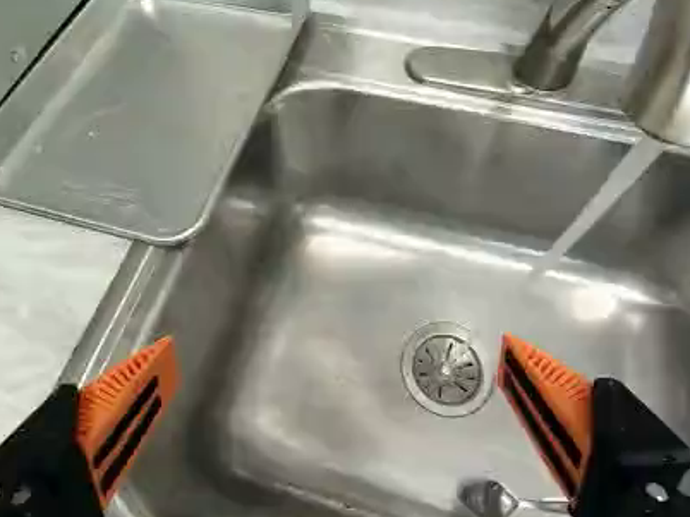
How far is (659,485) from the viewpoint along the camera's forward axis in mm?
111

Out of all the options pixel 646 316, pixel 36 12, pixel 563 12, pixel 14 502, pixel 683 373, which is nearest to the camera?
pixel 14 502

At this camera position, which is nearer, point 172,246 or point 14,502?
point 14,502

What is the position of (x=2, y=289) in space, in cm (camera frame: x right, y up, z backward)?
(-28.1, -2.6, -32.9)

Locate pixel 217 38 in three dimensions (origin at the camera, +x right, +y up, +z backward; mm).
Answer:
(-142, 243, -447)

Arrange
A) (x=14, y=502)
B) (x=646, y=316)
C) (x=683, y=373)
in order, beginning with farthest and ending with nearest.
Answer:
1. (x=646, y=316)
2. (x=683, y=373)
3. (x=14, y=502)

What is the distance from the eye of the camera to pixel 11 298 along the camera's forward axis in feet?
1.07

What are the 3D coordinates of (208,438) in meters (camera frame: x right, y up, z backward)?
(-0.144, -0.190, -0.431)

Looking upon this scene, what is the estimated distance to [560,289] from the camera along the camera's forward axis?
0.54 metres

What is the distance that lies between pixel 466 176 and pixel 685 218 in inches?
9.10

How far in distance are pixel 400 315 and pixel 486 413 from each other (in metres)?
0.15

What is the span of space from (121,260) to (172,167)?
0.10 metres

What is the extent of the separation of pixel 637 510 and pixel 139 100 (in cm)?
47.2

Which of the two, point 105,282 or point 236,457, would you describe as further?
point 236,457

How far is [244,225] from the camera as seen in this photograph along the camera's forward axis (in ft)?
1.41

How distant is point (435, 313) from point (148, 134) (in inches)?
15.33

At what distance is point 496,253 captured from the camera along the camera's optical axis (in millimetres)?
545

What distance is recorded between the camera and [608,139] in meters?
0.40

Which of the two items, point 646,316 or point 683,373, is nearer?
point 683,373

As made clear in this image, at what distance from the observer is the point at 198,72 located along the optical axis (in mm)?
425

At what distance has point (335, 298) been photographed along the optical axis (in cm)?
53.9

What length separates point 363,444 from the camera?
1.569ft

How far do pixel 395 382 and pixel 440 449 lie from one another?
0.289 feet
